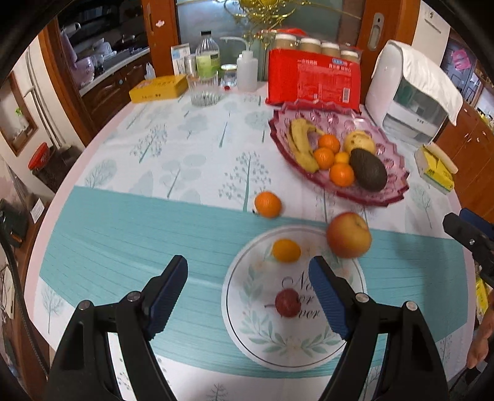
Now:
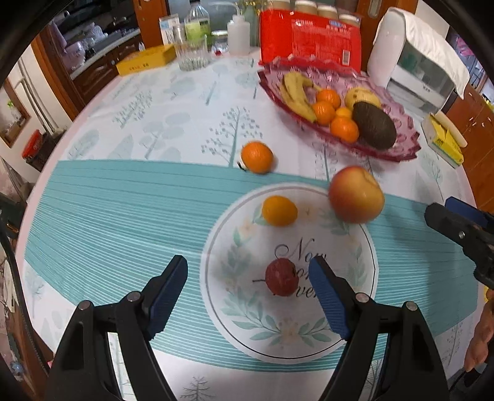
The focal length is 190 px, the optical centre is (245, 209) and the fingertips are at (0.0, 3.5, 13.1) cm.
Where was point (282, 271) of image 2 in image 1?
[288, 299]
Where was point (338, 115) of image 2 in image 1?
[337, 161]
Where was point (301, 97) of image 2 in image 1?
[306, 147]
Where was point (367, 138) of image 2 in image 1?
[361, 183]
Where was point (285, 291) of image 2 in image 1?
[290, 314]
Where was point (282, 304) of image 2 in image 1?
[287, 324]
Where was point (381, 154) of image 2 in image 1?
[371, 201]
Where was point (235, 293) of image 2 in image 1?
[250, 315]
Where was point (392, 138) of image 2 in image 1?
[383, 183]
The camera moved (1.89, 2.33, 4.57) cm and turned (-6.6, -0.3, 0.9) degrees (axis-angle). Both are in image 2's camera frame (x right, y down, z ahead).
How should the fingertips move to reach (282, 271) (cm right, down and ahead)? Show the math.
Same point in image 1: (288, 299)
Lens distortion: too large to triangulate
Depth ~ 15.5 cm
Right of the camera ~ 3.1 cm
Down from the camera ~ 5.3 cm
From the fingertips = (right, down, depth) - fingertips = (3.1, 5.3, 15.5) - (0.0, 3.5, 13.1) = (3.1, 1.8, 2.4) cm
Between the fingers? no
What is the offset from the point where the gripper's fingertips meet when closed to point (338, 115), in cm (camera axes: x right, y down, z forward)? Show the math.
Same point in image 1: (337, 161)
Lens distortion: too large to triangulate
Depth ~ 25.1 cm
Right of the camera ~ 14.8 cm
Down from the camera ~ -15.0 cm
From the fingertips = (right, down, depth) - fingertips = (14.8, -15.0, 25.1) - (0.0, 3.5, 13.1) = (14.8, -18.5, 12.0) cm
Between the fingers? no
